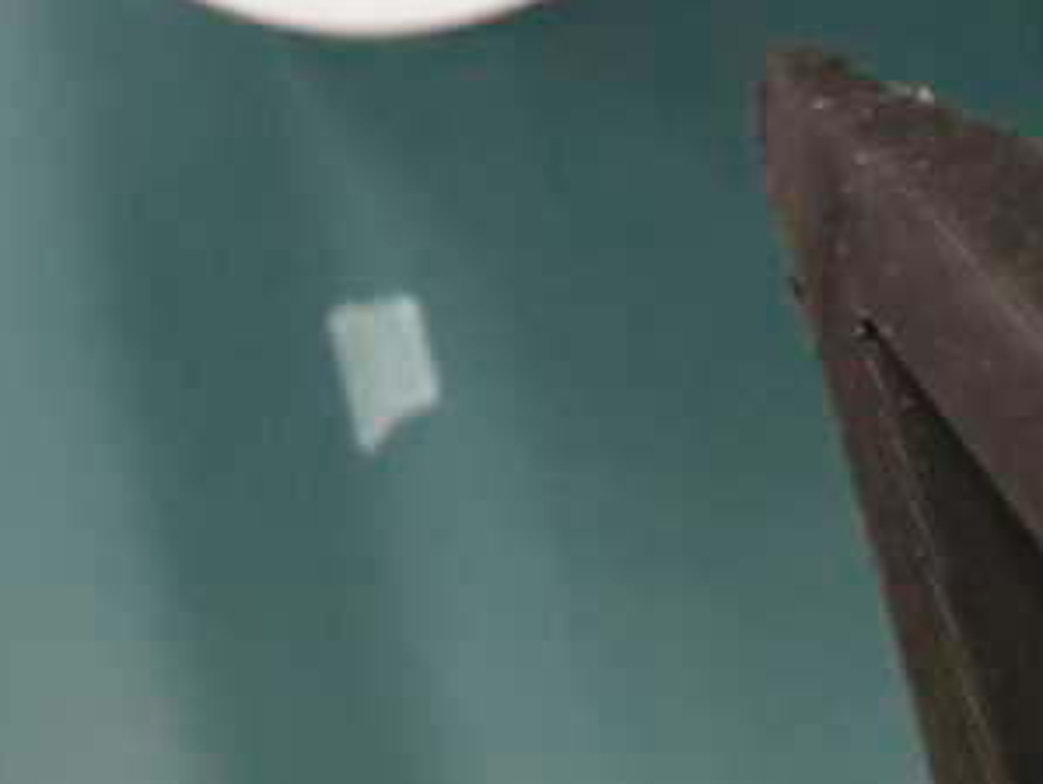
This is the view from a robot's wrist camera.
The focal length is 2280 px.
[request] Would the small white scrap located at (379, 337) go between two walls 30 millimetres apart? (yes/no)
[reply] yes
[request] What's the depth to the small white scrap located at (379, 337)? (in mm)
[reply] 306 millimetres
